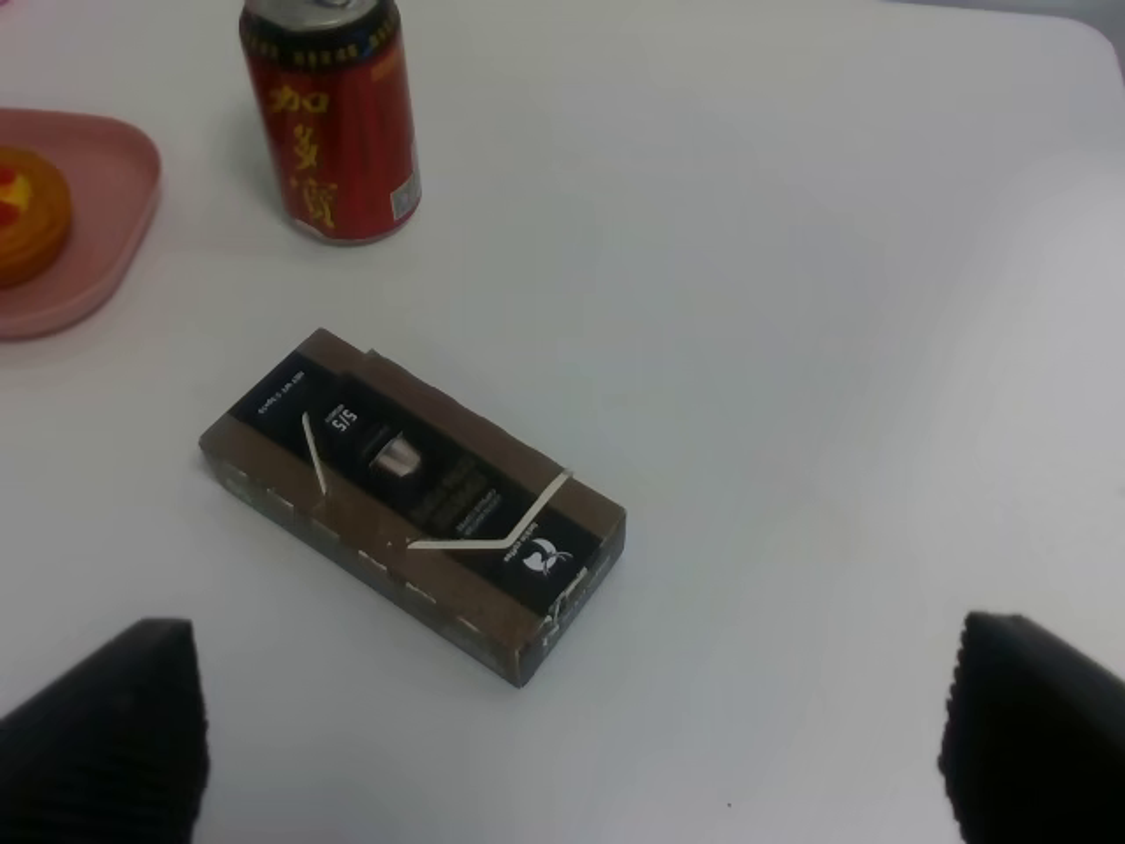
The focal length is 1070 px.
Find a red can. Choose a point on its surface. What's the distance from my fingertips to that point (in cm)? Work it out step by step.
Where the fingertips would meet: at (588, 689), depth ≈ 12.0 cm
Red can: at (326, 60), depth ≈ 42.0 cm
Forward = object depth − fingertip depth = 42.0 − 12.0 = 30.0 cm
Right of the fingertips ≈ -9.6 cm
Down from the fingertips ≈ -17.1 cm
Straight-line distance = √(forward² + right² + down²) = √(30.0² + (-9.6)² + (-17.1)²) = 35.8 cm
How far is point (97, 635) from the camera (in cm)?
38.7
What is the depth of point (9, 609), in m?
0.392
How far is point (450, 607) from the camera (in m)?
0.362
